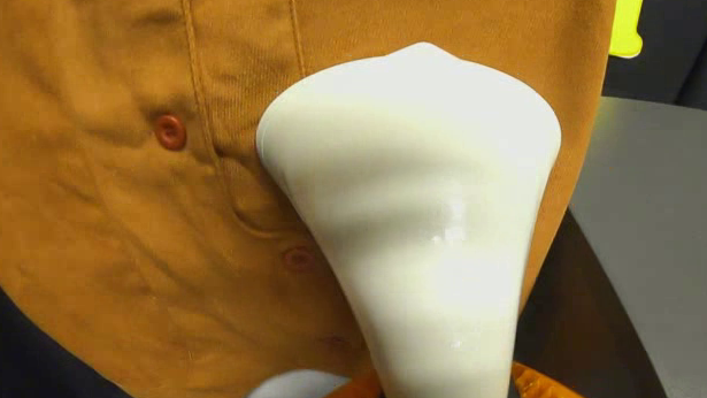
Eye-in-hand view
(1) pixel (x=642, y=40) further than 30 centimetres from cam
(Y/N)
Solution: Y
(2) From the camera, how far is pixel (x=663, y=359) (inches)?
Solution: 3.8 inches
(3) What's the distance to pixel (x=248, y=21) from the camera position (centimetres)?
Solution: 11.0 centimetres
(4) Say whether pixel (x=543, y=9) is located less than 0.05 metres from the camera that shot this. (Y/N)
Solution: N
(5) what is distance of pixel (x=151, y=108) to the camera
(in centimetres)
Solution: 12.4 centimetres
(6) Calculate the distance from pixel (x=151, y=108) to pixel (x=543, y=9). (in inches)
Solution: 5.8 inches
